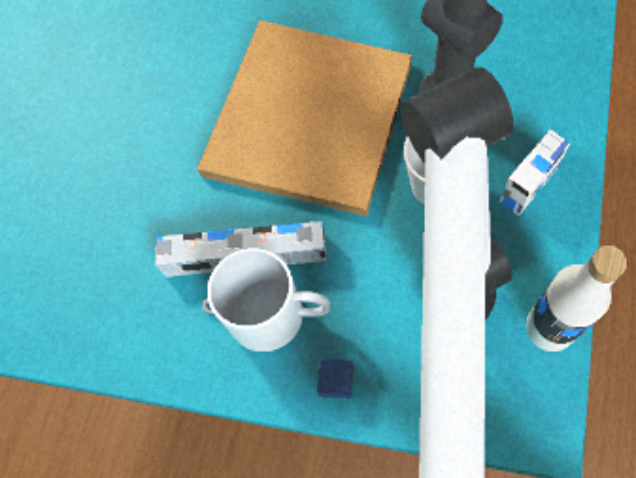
- Report the depth value at the box at x=308, y=118.
- 895 millimeters
- What's the distance from my viewpoint to the cube at x=334, y=378?
- 758 millimeters
- How far away from the viewer does pixel x=219, y=116 sit?
- 905 millimeters
- For this photo, is pixel x=552, y=267 or pixel x=446, y=85 closer to the camera?
- Pixel x=446, y=85
- Camera-to-pixel x=253, y=72 range?
- 926 millimeters
